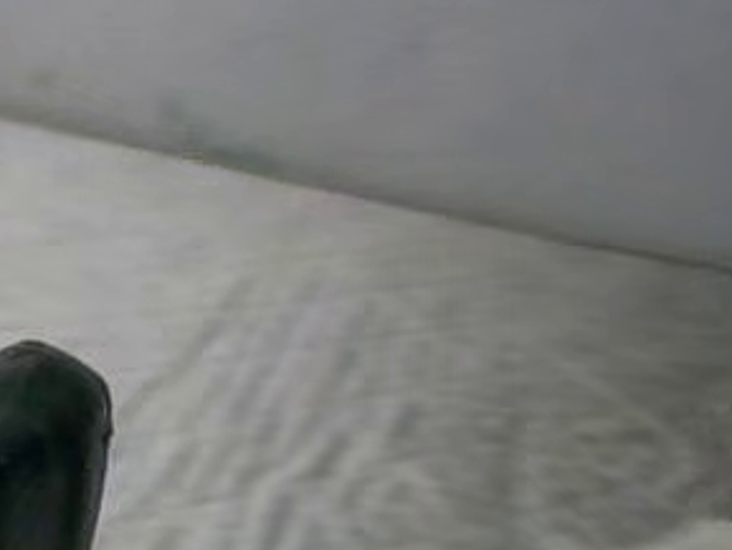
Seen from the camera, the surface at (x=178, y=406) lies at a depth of 34.1 inches.
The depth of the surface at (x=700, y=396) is 40.5 inches.
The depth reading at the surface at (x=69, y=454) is 3.4 inches.
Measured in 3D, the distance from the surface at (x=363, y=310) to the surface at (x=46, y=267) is 13.0 inches.
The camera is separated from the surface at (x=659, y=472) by 35.2 inches.
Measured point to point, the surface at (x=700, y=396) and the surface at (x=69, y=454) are 40.0 inches apart.
